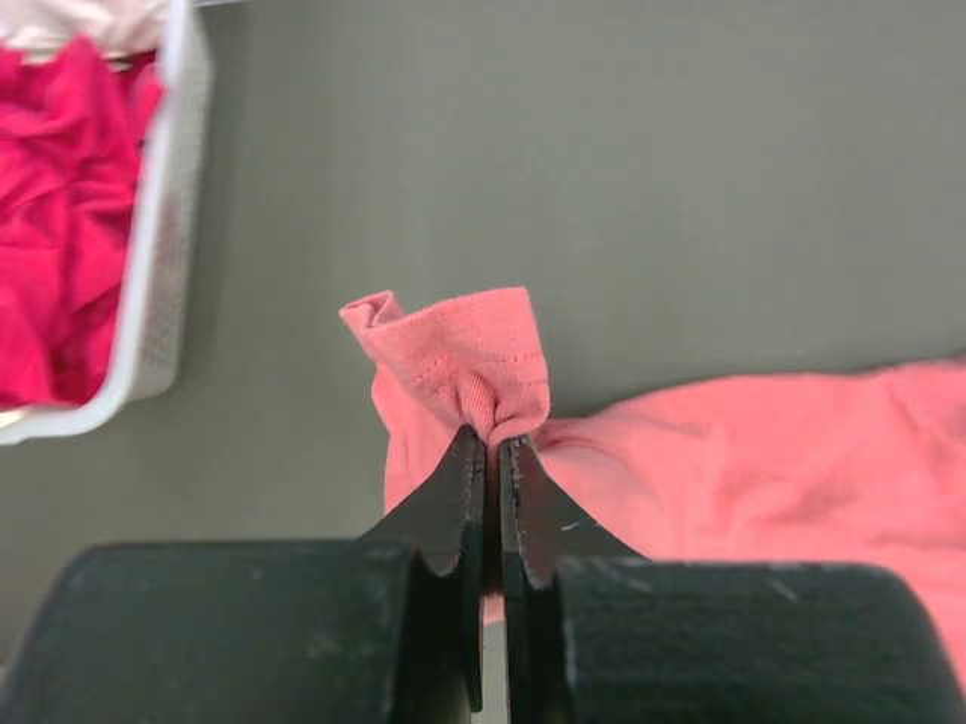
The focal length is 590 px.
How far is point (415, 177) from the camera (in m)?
0.454
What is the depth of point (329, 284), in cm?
44.0
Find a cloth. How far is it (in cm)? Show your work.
Location: (76, 119)
Edge pixels: (80, 38), (80, 403)
Span in the image = 403 - 38 = 365 px
Actual span ≈ 20.4 cm
Distance from the camera = focal length * actual span / span in the image = 590 * 20.4 / 365 = 33.0 cm
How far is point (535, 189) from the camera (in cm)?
44.8
